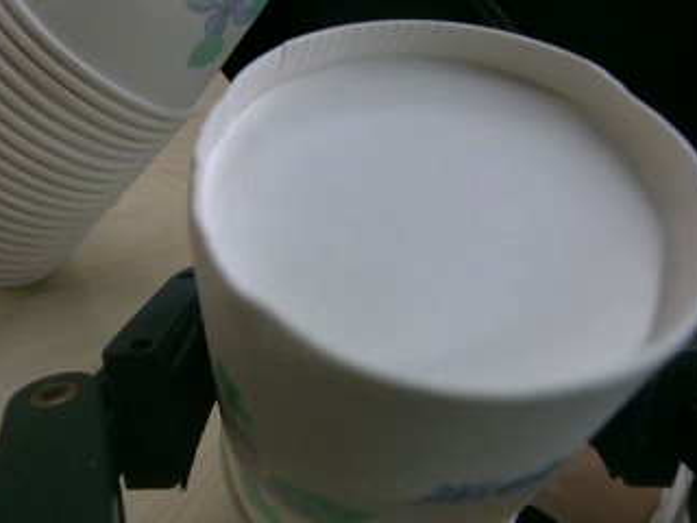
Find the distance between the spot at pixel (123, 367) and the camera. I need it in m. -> 0.066 m
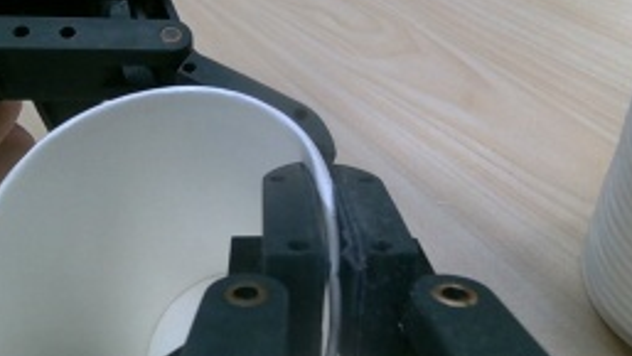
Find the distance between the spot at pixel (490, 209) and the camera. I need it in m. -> 0.223 m
